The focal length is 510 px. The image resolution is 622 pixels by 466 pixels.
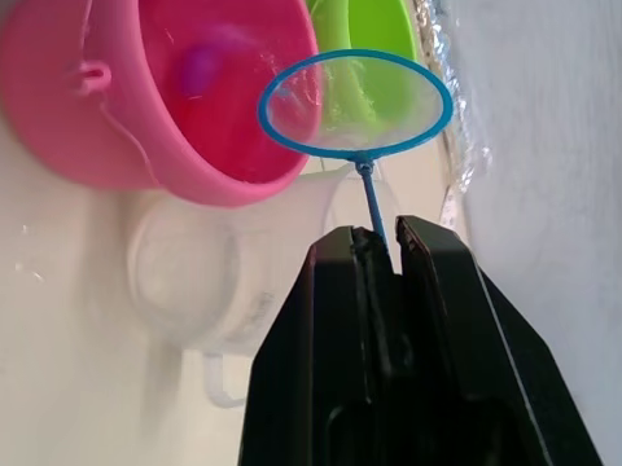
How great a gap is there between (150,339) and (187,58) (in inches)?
5.63

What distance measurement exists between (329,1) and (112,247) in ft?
0.569

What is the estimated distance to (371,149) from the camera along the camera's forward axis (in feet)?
0.593

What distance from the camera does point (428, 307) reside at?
67 millimetres

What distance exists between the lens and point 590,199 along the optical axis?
729 millimetres

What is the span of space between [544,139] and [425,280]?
0.749 m

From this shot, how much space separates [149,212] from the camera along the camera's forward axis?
265 millimetres

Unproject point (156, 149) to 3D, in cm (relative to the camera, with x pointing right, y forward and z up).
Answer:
(-5.2, 17.4, 2.8)

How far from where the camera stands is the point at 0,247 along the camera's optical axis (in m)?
0.208

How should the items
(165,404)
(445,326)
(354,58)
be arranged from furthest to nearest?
(165,404) → (354,58) → (445,326)

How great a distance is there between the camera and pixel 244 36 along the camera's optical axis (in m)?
0.239

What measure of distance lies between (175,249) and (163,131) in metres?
0.104

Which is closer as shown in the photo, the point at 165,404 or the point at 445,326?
the point at 445,326

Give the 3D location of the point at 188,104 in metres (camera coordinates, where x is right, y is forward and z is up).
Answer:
(-0.061, 0.253, 0.064)

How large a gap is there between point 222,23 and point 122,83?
95 mm

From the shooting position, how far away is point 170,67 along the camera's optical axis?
0.248 m

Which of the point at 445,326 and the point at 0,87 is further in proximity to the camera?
the point at 0,87

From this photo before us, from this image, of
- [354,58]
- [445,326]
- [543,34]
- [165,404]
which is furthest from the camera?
[543,34]

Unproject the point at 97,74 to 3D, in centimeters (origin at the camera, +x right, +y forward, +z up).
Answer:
(-6.6, 15.9, 5.0)

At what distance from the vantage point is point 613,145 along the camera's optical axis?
0.684 meters

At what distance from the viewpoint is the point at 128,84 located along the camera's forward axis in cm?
15.8

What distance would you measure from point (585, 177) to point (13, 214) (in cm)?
73.6

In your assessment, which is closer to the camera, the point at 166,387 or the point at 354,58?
the point at 354,58
